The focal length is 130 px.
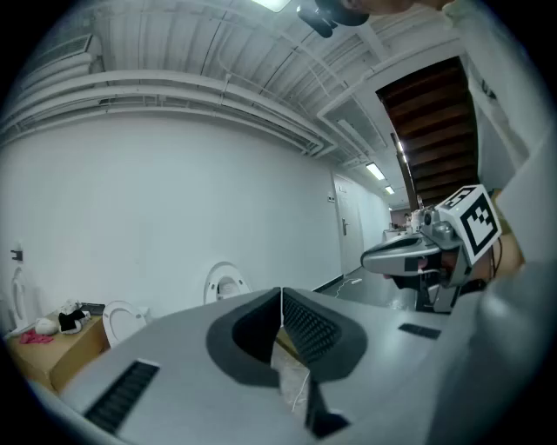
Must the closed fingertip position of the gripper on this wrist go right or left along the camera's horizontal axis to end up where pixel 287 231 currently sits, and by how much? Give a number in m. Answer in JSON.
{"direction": "right", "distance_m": 0.106}

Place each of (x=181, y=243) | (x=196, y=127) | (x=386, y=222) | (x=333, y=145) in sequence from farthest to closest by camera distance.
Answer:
(x=386, y=222)
(x=333, y=145)
(x=196, y=127)
(x=181, y=243)

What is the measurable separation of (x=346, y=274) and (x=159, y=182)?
2.87 metres

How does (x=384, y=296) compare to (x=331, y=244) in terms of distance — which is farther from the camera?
(x=331, y=244)

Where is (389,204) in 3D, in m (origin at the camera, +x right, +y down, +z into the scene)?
(4.356, -0.715, 4.202)

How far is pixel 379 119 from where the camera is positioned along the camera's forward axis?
4.330 ft

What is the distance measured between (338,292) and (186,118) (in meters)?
2.86

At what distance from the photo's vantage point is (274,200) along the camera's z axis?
1.49 m

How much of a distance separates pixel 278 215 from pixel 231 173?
0.68 metres

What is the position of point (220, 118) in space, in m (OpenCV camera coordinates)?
(-0.676, -1.240, 1.241)

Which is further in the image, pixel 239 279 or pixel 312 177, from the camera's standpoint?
pixel 312 177

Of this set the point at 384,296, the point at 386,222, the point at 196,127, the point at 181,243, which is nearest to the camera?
the point at 181,243

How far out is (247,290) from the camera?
1036 millimetres

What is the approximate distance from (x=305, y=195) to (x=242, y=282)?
1.35 meters

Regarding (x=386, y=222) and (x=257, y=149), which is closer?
(x=257, y=149)

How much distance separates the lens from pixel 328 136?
155.7cm

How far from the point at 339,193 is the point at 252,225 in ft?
6.26

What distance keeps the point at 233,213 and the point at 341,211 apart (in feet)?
6.41

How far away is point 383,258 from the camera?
0.416ft

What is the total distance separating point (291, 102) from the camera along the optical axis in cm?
124.7

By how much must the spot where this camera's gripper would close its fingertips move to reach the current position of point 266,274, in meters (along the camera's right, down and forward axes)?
(-0.120, 0.469, 1.170)

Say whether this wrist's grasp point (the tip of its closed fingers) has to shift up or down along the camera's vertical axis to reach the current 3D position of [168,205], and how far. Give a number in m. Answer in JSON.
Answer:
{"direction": "up", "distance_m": 0.196}

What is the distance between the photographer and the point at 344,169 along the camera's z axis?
271.5cm

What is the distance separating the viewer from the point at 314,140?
163.0cm

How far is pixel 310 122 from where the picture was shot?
1.33 metres

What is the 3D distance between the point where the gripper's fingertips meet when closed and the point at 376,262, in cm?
11.5

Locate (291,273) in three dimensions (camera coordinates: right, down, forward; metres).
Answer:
(0.153, 0.582, 1.449)
